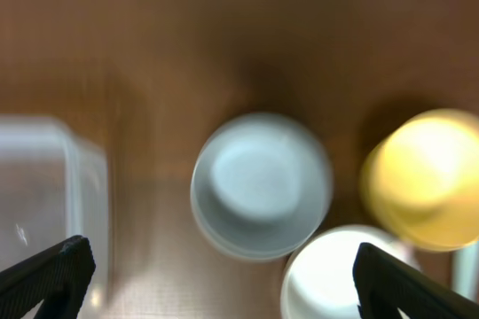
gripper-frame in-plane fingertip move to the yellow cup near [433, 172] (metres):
right by 0.225; down by 0.067
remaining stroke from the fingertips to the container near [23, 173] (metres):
0.188
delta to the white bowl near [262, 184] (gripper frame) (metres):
right by 0.043; down by 0.077; forward by 0.188
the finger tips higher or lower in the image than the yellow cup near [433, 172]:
lower
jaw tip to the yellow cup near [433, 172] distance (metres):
0.307
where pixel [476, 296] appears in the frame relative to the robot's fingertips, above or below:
below
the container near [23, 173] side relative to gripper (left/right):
left
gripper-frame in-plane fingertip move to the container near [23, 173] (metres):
left by 0.203; down by 0.065
